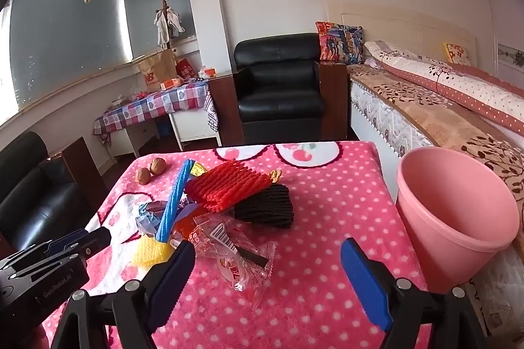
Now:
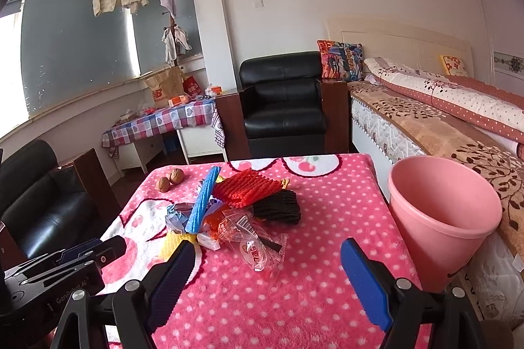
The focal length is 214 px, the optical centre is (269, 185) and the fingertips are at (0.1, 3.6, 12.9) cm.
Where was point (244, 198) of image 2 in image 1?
[221, 200]
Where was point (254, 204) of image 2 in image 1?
[235, 205]
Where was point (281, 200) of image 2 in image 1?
[270, 198]
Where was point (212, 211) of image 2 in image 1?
[184, 214]
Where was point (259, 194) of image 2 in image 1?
[241, 193]
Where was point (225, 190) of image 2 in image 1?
[200, 189]
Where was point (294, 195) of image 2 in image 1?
[286, 191]
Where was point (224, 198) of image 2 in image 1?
[198, 198]
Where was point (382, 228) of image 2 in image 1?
[391, 235]
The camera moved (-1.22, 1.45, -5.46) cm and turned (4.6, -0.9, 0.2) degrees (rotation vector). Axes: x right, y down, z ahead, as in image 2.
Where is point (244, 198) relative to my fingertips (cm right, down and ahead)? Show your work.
In image 1: (221, 200)
Lens distortion: small
Without the rotation = (221, 200) rotated by (-4.6, 0.9, -0.2) degrees = (224, 217)
Disparity in x = 224 − 244 = -20 px
Pixels from centre = 224 − 269 = -45 px
Depth = (focal length × move right − pixels from centre × move ahead) / disparity = (214 × (-1.22) − (-45) × (-5.46)) / (-20) = (-261.08 − 245.7) / (-20) = -506.78 / (-20) = 25.3 cm
Right of the camera = (x − centre x) × depth / focal length = (244 − 269) × 25.3 / 214 = -3.0 cm
Down from the camera = (y − centre y) × depth / focal length = (198 − 185) × 25.3 / 214 = 1.5 cm
From the fingertips = (right, down, depth) − fingertips = (-3.0, 1.5, 25.3) − (0.1, 3.6, 12.9) = (-3.1, -2.1, 12.4) cm
Between the fingers? no
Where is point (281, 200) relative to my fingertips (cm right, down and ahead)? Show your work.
In image 1: (270, 198)
Lens distortion: small
Without the rotation = (270, 198) rotated by (-4.6, 0.9, -0.2) degrees = (273, 215)
Disparity in y = 215 − 200 = 15 px
Pixels from centre = 215 − 185 = 30 px
Depth = (focal length × move down − pixels from centre × move ahead) / disparity = (214 × 1.45 − 30 × (-5.46)) / 15 = (310.3 − (-163.8)) / 15 = 474.1 / 15 = 31.6 cm
Right of the camera = (x − centre x) × depth / focal length = (281 − 269) × 31.6 / 214 = 1.8 cm
Down from the camera = (y − centre y) × depth / focal length = (200 − 185) × 31.6 / 214 = 2.2 cm
From the fingertips = (right, down, depth) − fingertips = (1.8, 2.2, 31.6) − (0.1, 3.6, 12.9) = (1.7, -1.4, 18.7) cm
Between the fingers? no
